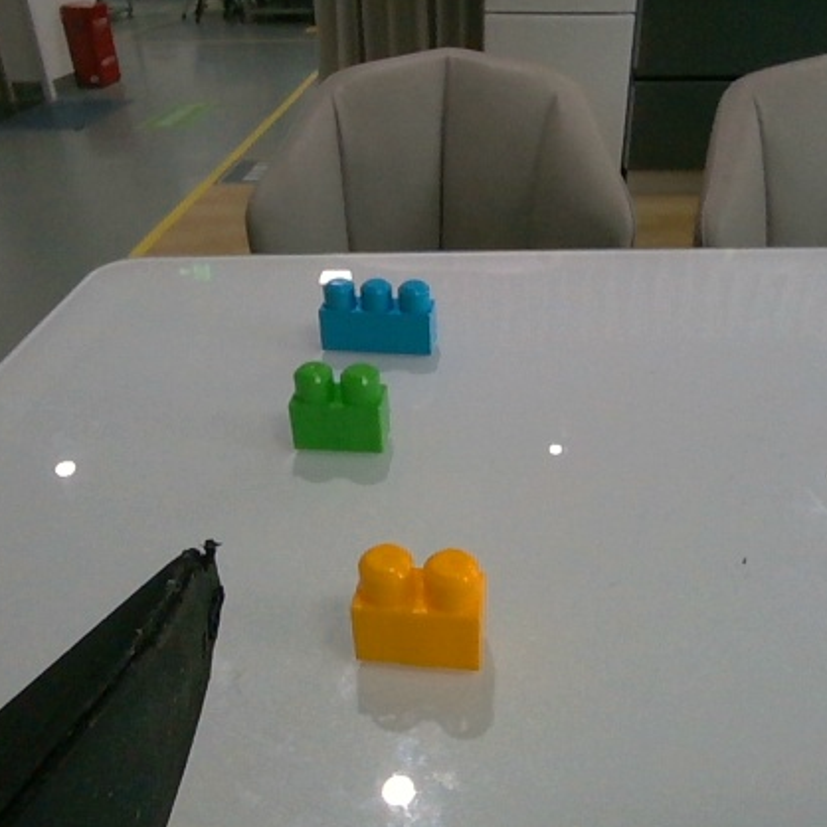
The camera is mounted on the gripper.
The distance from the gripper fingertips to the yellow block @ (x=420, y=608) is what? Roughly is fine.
0.29 m
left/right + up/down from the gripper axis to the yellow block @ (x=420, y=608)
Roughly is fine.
left 0.02 m / down 0.22 m
